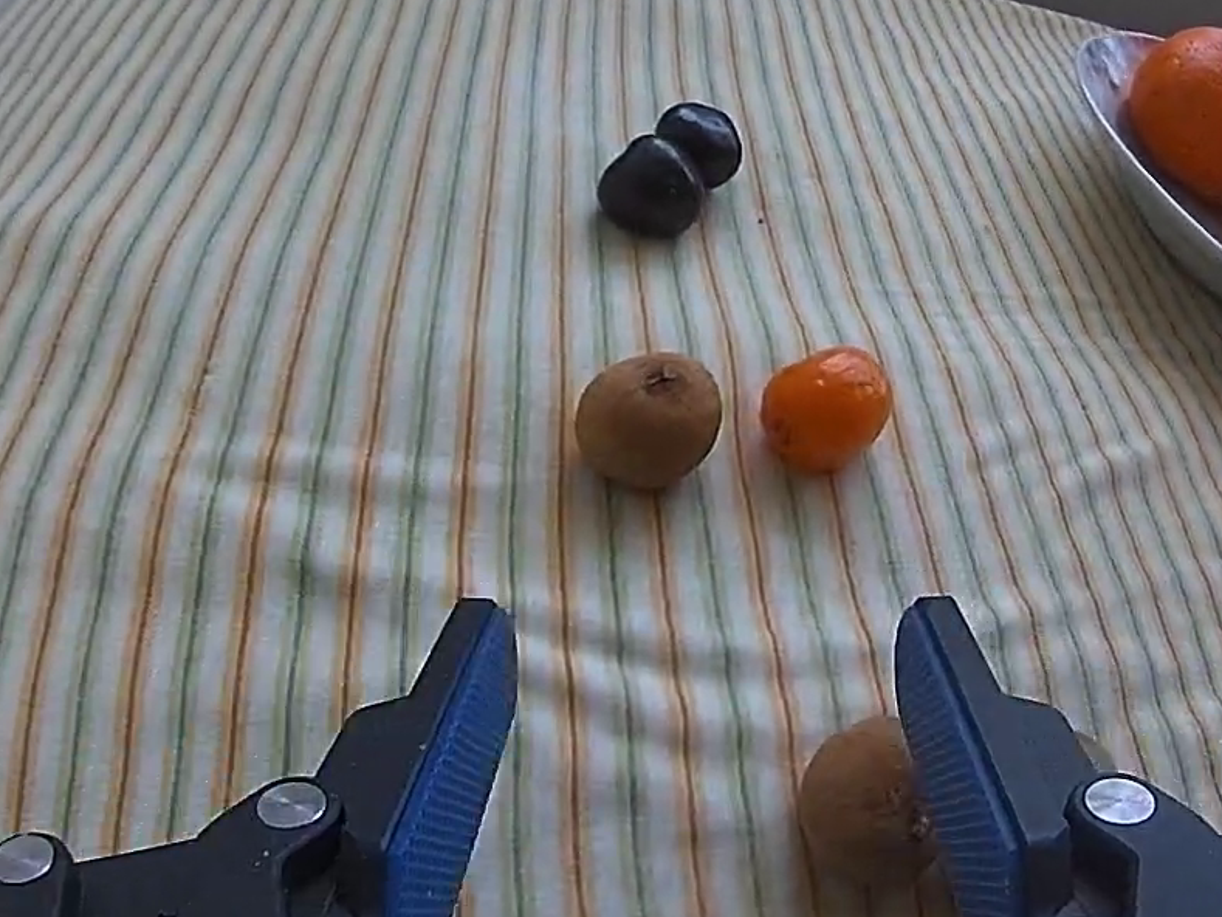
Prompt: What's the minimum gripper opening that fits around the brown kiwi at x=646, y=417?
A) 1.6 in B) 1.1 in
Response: B) 1.1 in

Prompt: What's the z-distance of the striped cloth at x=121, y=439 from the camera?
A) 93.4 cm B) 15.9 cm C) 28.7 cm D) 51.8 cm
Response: B) 15.9 cm

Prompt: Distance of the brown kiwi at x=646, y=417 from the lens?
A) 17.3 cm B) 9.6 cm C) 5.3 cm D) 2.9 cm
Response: A) 17.3 cm

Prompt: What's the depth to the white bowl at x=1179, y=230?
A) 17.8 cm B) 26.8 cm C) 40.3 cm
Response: B) 26.8 cm

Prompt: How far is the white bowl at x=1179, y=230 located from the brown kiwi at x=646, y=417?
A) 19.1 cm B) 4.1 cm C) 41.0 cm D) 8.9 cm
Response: A) 19.1 cm

